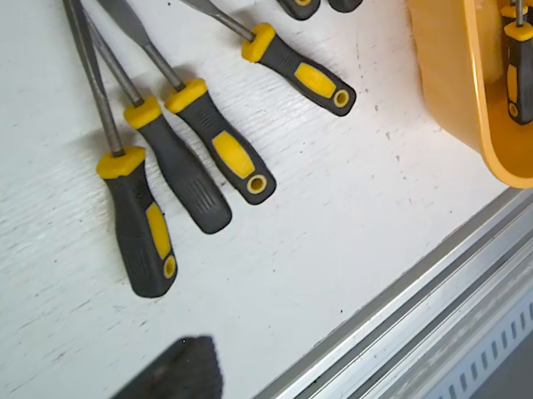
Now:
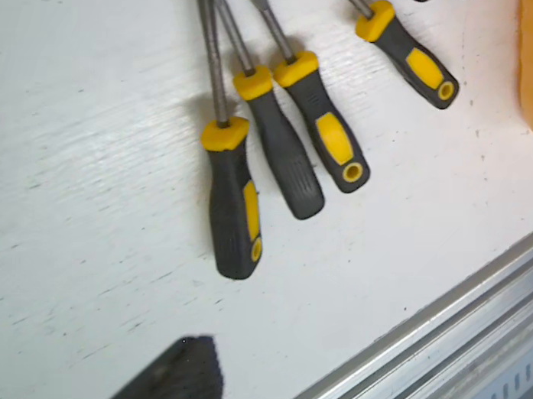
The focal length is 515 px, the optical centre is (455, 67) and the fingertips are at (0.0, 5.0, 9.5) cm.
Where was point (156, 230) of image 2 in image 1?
[69, 261]
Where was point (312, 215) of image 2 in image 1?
[220, 228]
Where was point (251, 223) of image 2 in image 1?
[160, 243]
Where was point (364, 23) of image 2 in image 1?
[247, 46]
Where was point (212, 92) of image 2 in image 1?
[103, 125]
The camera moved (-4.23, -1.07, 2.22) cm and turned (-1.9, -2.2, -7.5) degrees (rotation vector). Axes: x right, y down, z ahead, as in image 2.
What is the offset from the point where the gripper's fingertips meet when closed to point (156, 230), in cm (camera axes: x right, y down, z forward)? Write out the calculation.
Same point in image 1: (69, 261)
Lens distortion: small
Corrected for the turn = (69, 261) rotated by (1.9, 2.2, 7.5) degrees = (83, 188)
Shift in x = 83 - 156 = -73 px
Pixels from centre = 83 - 455 = -372 px
Depth = (focal length * move right - pixels from centre * move ahead) / shift = (515 * (-4.23) - (-372) * 2.22) / (-73) = (-2178.45 - (-825.84)) / (-73) = -1352.61 / (-73) = 18.5 cm
Right of the camera ~ -10.7 cm
Down from the camera ~ 5.5 cm
Offset = (right, down, depth) - fingertips = (-10.7, 5.5, 18.5) - (0.0, 5.0, 9.5) = (-10.7, 0.5, 9.0) cm
Between the fingers? no
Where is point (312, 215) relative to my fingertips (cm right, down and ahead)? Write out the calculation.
Same point in image 1: (220, 228)
Lens distortion: small
Corrected for the turn = (220, 228) rotated by (1.9, 2.2, 7.5) degrees = (228, 177)
Shift in x = 228 - 312 = -84 px
Pixels from centre = 228 - 455 = -227 px
Depth = (focal length * move right - pixels from centre * move ahead) / shift = (515 * (-4.23) - (-227) * 2.22) / (-84) = (-2178.45 - (-503.94)) / (-84) = -1674.51 / (-84) = 19.9 cm
Right of the camera ~ -5.5 cm
Down from the camera ~ 5.4 cm
Offset = (right, down, depth) - fingertips = (-5.5, 5.4, 19.9) - (0.0, 5.0, 9.5) = (-5.5, 0.4, 10.4) cm
Between the fingers? no
